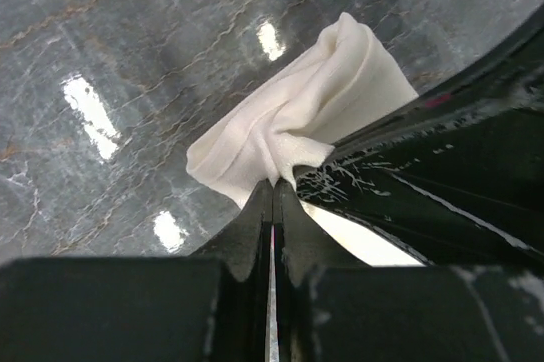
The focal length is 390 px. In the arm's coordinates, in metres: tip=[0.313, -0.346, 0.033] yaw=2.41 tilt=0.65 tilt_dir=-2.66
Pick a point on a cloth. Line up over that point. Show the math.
Cloth: pixel (345, 83)
Where the gripper would land: (261, 169)
Offset right in the picture ≈ 0.028 m
Offset up in the picture ≈ 0.038 m
Picture right, in the arm's axes = (cos(yaw), sin(yaw)) = (cos(2.41), sin(2.41)) = (-0.744, 0.668)
Picture up, in the arm's axes = (-sin(yaw), cos(yaw)) = (-0.668, -0.744)
Move = offset right * picture right + offset up * picture up = 0.028 * (-0.744, 0.668) + 0.038 * (-0.668, -0.744) = (-0.046, -0.010) m
Goal = tip + move = (0.313, -0.346) + (-0.046, -0.010) = (0.267, -0.356) m
Distance to move = sqrt((-0.046)^2 + (-0.010)^2) = 0.047 m
Already lined up (within 0.02 m)? 0.047 >= 0.02, so no
